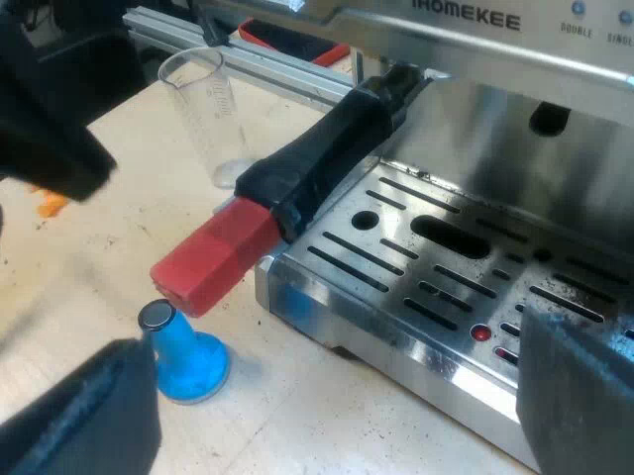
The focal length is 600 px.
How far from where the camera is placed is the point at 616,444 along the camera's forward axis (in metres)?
0.084

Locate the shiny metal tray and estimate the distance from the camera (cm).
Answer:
[396, 287], 36.8 cm

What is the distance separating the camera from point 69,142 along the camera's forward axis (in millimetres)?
242

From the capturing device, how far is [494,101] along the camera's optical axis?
35.9 cm

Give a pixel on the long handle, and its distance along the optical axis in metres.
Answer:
(317, 168), 0.288 metres

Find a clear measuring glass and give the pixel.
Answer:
(202, 109)

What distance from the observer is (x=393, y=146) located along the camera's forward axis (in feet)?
1.441

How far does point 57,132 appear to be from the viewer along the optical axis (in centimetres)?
23.9

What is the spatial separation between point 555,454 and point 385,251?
0.291 metres

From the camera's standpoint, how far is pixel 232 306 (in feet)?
1.481

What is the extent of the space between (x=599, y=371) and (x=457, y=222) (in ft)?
1.031

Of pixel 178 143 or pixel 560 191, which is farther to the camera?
pixel 178 143

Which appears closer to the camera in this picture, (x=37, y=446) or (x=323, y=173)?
(x=37, y=446)

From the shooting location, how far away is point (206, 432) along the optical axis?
0.384m

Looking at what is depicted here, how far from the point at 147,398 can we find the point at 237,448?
0.946 ft

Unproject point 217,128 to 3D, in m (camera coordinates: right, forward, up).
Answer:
(-0.089, 0.499, 0.099)

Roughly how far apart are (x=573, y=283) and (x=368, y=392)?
0.139 meters

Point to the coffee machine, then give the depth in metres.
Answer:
(515, 109), 0.352 metres

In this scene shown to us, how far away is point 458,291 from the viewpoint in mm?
359

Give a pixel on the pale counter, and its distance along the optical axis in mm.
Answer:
(109, 257), 508 mm

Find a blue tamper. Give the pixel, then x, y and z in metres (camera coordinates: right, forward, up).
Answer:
[189, 360], at (-0.088, 0.393, -0.073)

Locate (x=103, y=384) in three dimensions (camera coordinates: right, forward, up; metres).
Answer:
(-0.032, 0.088, -0.020)

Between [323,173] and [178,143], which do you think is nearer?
[323,173]
